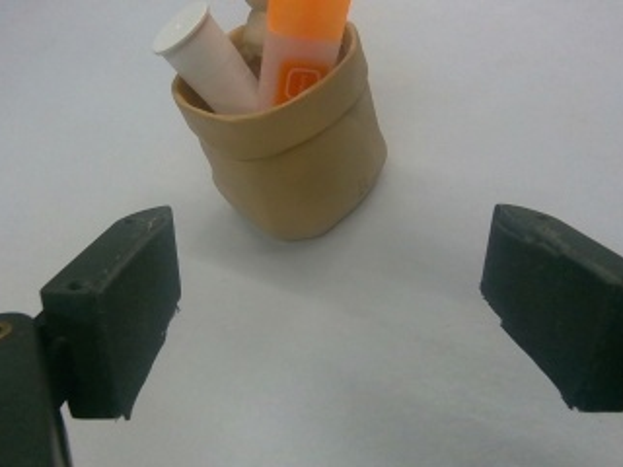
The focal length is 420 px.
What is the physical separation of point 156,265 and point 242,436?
9.8 cm

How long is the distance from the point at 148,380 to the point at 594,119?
0.25m

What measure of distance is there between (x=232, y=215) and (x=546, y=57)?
0.695ft

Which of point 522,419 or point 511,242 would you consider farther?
point 522,419

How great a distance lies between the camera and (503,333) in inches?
6.39

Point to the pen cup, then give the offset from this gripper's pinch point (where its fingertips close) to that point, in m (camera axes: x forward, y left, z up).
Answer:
[294, 162], offset (0.051, 0.012, 0.034)

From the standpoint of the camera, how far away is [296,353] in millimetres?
171

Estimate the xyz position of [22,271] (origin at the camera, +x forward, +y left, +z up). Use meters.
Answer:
(0.226, 0.158, -0.021)

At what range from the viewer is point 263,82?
15.7cm

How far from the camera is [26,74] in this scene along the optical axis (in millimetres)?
377

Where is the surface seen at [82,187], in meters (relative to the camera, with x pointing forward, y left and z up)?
(0.262, 0.144, 0.029)

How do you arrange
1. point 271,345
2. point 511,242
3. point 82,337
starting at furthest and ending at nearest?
point 271,345 > point 511,242 > point 82,337

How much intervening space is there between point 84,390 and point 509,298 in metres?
0.09

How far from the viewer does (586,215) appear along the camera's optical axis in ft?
0.62

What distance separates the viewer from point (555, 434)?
139mm

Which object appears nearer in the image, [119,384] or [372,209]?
[119,384]

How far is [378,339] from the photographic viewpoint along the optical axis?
0.556 ft

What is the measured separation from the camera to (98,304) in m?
0.07
